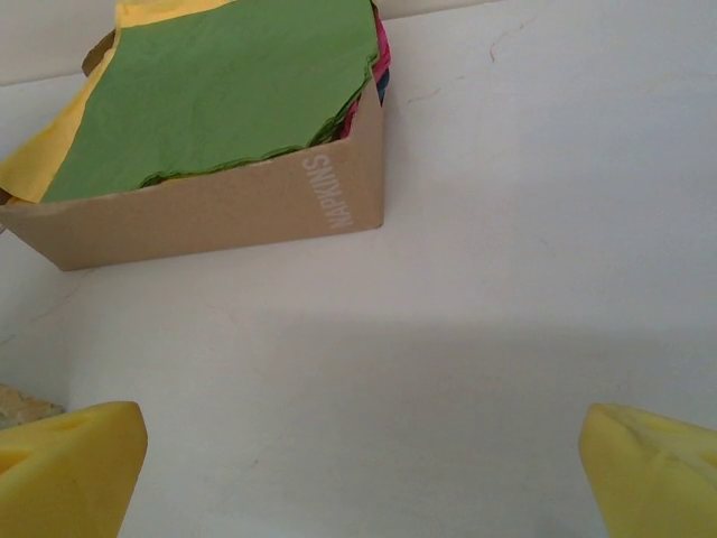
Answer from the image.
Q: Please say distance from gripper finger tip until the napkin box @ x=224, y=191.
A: 152 millimeters.
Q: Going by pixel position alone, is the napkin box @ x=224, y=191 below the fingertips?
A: No.
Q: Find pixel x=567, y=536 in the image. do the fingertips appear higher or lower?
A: Higher.
